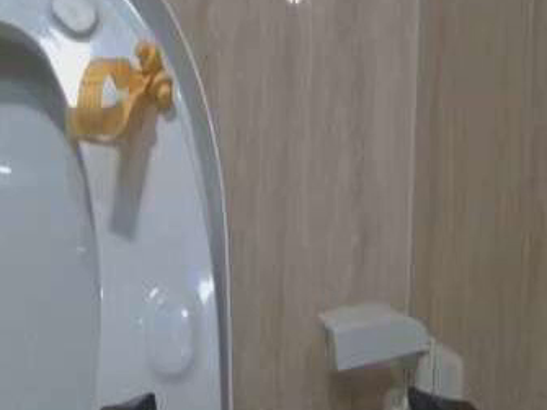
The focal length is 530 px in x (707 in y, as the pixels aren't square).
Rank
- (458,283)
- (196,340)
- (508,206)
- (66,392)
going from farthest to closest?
1. (458,283)
2. (508,206)
3. (66,392)
4. (196,340)

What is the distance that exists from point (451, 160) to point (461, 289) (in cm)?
13.5

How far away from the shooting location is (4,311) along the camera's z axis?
0.393 m

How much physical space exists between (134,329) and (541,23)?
1.571 feet

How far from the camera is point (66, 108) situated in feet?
1.273

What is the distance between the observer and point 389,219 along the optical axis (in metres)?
0.710

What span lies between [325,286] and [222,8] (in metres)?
0.305

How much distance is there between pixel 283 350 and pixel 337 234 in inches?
5.26

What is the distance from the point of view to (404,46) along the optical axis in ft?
2.453

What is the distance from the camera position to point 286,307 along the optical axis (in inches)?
26.54

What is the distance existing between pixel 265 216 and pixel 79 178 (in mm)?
306

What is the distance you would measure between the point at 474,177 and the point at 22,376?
1.766 feet

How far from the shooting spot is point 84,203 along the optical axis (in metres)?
0.409

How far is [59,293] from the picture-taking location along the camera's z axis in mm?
403

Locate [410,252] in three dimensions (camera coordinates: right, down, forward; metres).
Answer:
(0.184, 0.048, 0.710)

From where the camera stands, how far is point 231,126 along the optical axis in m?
0.693

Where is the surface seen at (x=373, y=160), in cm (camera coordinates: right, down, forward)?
(13.4, -4.3, 71.8)

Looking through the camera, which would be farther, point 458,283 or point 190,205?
point 458,283

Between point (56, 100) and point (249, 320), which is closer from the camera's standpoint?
point (56, 100)

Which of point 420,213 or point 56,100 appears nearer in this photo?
point 56,100

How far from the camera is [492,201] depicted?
2.067 ft

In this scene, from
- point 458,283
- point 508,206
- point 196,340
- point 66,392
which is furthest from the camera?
point 458,283

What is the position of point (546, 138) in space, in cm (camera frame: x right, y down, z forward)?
(27.7, -5.0, 54.4)
